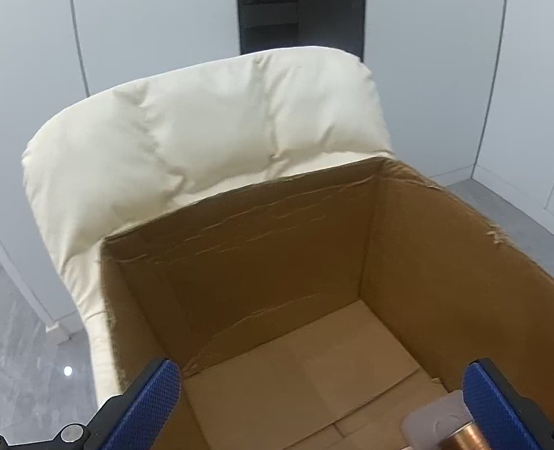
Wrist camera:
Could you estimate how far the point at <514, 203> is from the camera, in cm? 129.2
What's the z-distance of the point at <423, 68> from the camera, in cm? 102.4
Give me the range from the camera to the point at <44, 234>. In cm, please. 32.9
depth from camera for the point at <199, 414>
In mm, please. 330
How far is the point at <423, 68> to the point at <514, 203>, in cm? 78.2
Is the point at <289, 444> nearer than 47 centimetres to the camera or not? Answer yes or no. Yes.
